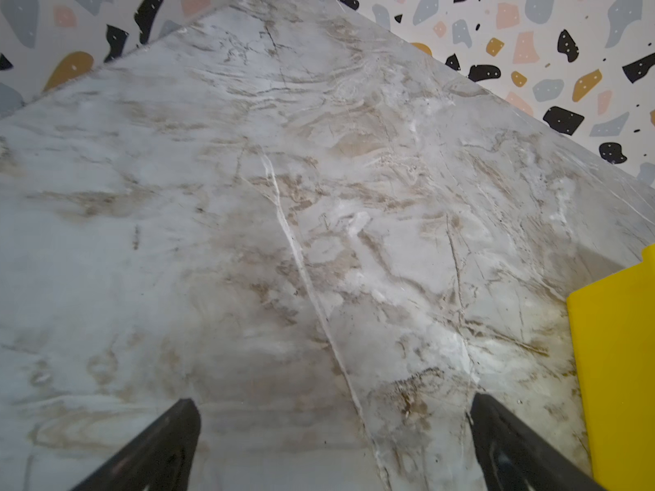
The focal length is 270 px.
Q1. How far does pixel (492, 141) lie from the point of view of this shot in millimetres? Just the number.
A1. 341

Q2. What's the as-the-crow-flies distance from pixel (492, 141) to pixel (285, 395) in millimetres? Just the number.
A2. 358

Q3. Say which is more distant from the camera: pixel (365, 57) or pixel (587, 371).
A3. pixel (365, 57)

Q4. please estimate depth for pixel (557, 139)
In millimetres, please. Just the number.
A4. 396

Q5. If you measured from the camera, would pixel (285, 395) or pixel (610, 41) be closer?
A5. pixel (285, 395)

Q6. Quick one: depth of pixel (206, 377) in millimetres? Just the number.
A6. 150

